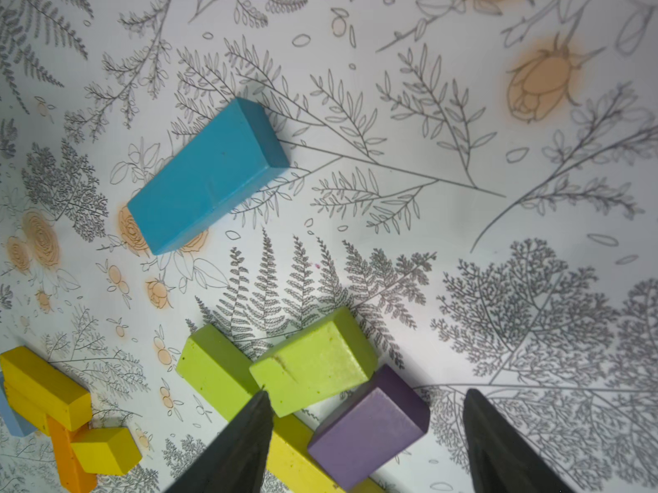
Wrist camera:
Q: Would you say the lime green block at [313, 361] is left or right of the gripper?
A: left
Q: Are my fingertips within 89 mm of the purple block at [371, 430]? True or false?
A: true
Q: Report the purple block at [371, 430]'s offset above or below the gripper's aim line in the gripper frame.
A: down by 38 mm
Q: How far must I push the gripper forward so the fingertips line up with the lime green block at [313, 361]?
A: 28 mm
